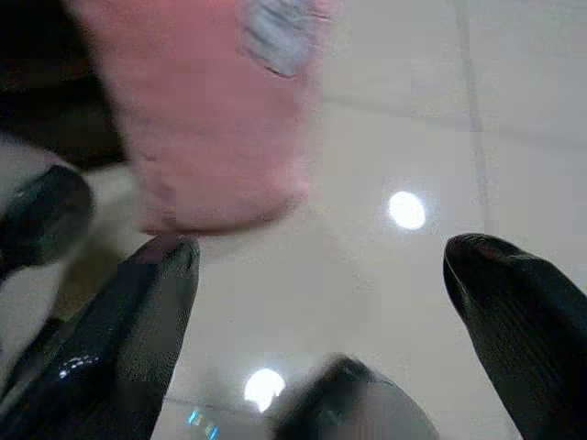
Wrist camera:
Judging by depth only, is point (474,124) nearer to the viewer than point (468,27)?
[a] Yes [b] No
a
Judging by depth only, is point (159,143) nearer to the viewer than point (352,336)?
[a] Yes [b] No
a
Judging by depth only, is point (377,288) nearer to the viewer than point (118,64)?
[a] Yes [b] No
b
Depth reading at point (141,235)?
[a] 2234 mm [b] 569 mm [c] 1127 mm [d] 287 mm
b
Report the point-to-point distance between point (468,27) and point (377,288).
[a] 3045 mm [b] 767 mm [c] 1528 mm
b
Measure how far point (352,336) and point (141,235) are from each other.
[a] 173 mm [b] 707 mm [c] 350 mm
c
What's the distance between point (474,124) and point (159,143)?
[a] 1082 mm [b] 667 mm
b
